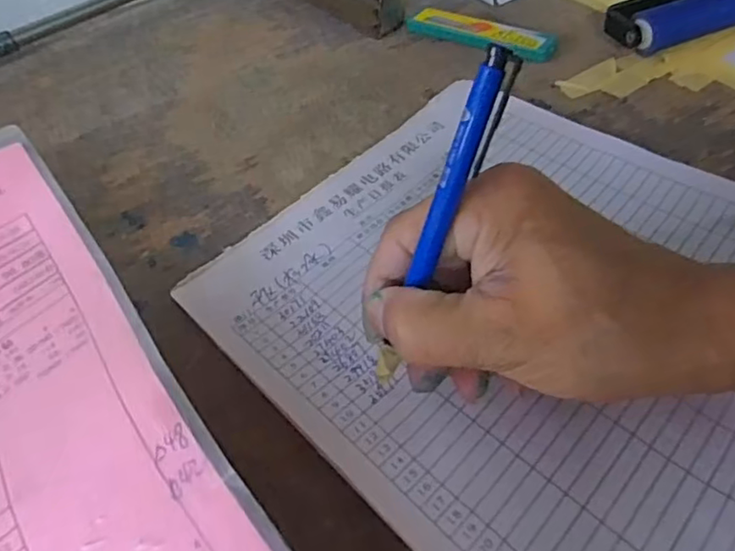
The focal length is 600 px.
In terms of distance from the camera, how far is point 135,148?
14.69 inches

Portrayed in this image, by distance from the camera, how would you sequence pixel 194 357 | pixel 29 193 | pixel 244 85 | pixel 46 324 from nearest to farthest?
pixel 46 324 → pixel 29 193 → pixel 194 357 → pixel 244 85

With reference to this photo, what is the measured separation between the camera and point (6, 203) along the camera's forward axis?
22.6 centimetres

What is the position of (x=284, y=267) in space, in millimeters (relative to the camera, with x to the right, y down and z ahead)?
(-39, -6, 293)

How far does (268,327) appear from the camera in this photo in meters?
0.27

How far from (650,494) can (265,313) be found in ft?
0.54

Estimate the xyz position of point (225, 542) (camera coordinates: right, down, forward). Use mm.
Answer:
(-34, 64, 164)

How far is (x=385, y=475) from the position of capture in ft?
0.73

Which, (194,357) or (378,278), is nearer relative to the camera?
(378,278)

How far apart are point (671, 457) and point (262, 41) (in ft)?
1.25

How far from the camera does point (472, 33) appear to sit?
0.39 meters

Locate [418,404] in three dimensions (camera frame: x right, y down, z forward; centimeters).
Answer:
(2.0, 4.7, 23.9)

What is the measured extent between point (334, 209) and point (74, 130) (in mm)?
200

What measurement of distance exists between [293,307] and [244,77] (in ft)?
0.69

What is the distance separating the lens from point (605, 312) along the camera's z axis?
18.1 centimetres

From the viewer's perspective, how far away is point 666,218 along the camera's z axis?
0.28 metres

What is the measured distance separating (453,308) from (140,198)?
0.727 feet

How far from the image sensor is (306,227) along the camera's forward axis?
1.011 feet

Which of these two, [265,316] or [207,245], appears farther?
[207,245]

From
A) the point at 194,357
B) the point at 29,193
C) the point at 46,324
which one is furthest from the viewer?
the point at 194,357

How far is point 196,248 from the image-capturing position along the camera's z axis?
12.26 inches

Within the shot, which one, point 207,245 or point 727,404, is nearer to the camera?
point 727,404

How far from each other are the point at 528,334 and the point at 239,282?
0.15m
